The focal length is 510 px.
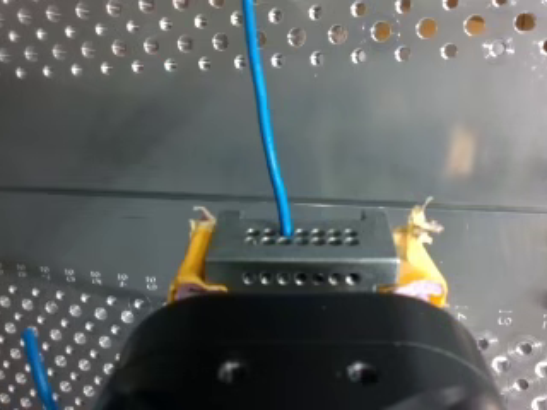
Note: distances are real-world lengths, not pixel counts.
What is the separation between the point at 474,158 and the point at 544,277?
0.065 metres

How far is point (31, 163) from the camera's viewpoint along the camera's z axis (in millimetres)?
324

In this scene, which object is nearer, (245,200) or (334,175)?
(334,175)

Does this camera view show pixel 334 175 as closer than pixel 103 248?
Yes

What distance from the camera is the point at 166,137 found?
28.5cm

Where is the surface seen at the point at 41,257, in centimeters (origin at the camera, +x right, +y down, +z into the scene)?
(-15.0, 3.4, 34.1)

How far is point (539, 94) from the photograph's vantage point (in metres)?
0.214

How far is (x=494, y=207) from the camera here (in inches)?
9.16

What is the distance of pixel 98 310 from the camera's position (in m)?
0.337

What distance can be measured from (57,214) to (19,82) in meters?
0.081

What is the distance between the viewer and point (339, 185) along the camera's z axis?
0.841 ft

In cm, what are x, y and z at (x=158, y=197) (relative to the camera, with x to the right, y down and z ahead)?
(-6.6, -0.4, 29.8)

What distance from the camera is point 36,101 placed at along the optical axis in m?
0.310

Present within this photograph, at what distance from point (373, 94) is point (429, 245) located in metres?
0.078

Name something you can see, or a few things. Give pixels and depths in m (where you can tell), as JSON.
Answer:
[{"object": "grey connector", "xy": [296, 250], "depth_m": 0.114}, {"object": "blue cable", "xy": [267, 128]}]

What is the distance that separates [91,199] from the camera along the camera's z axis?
0.315 meters

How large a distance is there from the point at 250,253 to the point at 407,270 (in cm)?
3.6

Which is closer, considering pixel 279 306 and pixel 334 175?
pixel 279 306
